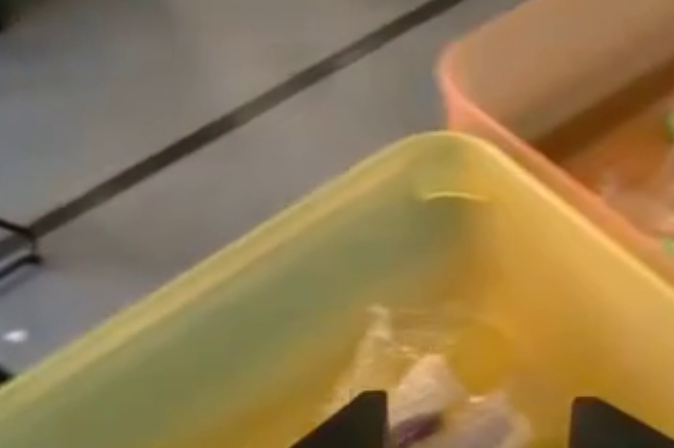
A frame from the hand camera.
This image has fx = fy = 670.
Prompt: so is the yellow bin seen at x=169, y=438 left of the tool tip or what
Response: Yes.

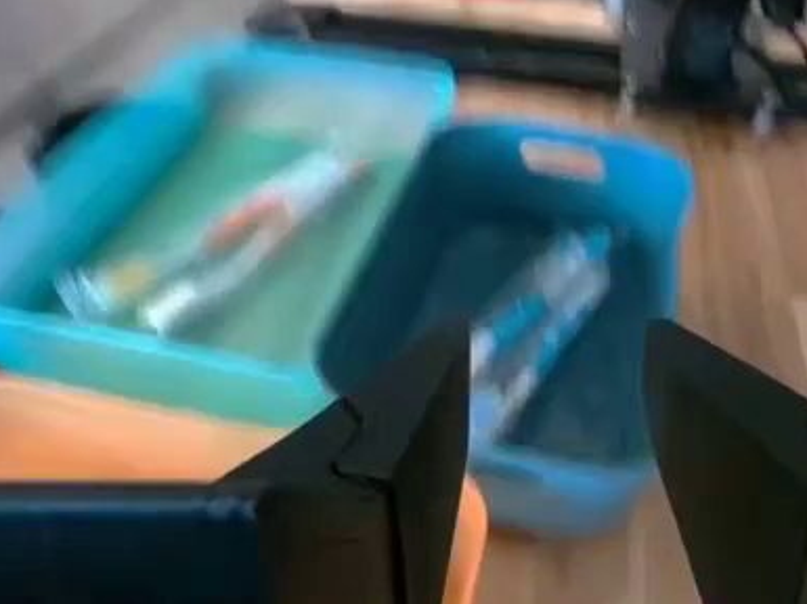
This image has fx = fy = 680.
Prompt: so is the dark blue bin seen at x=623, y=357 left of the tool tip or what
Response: No.

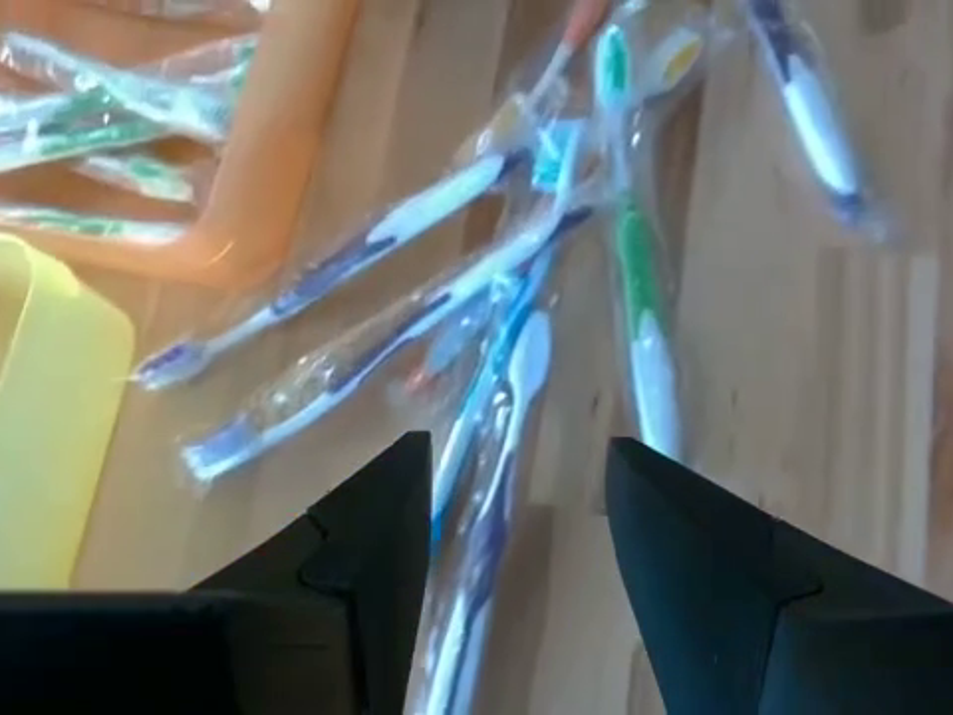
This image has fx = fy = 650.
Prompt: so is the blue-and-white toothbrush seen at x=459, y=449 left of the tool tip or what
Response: Yes.

